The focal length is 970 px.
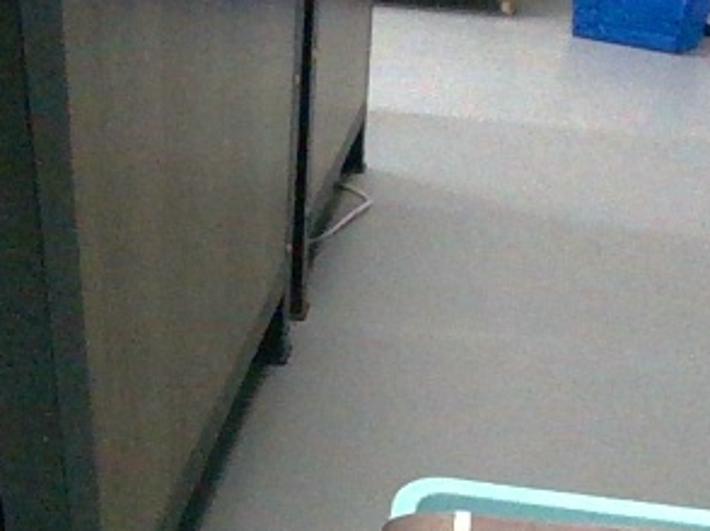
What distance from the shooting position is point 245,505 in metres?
0.95

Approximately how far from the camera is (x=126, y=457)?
0.61 metres

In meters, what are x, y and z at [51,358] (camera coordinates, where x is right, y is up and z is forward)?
(-0.151, -0.046, 0.475)

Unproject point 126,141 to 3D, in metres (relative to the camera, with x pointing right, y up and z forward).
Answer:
(-0.132, 0.071, 0.567)

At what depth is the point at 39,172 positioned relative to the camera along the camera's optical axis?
44.0cm

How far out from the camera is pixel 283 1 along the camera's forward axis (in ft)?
3.34

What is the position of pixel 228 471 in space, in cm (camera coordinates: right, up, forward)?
(-13.5, -21.9, 100.5)

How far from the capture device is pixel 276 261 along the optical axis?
1.16 metres

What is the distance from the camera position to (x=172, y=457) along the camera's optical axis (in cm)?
74.4

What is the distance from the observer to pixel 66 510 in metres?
0.51

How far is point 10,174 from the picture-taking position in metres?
0.44

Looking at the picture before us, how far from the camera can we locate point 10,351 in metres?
0.48
